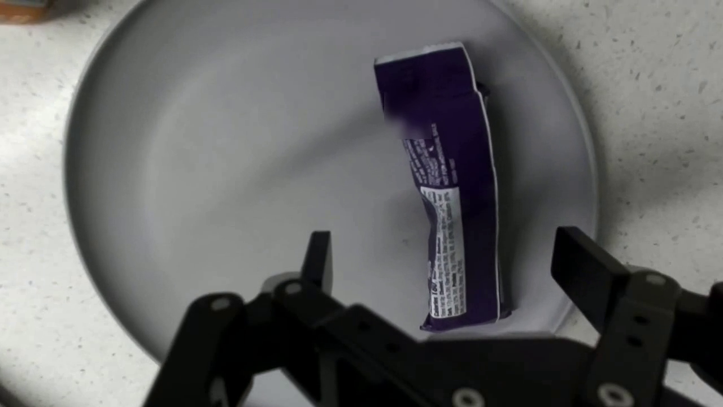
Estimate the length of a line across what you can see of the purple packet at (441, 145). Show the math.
Physical span ≈ 13.6 cm
Edge pixels: (424, 47), (474, 324)
Span in the image = √((474 − 424)² + (324 − 47)²) = 281 px
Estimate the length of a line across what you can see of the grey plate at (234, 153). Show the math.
Physical span ≈ 25.4 cm
Edge pixels: (66, 185), (592, 149)
Span in the image = √((592 − 66)² + (185 − 149)²) = 527 px
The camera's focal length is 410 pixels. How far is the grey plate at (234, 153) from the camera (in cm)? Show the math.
Distance from the camera = focal length × physical span / span in the image = 410 × 25.4 / 527 = 19.8 cm
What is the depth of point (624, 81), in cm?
18.8
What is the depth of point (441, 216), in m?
0.181
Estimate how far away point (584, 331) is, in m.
0.236
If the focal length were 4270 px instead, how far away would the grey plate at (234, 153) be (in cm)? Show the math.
Distance from the camera = focal length × physical span / span in the image = 4270 × 25.4 / 527 = 205.8 cm
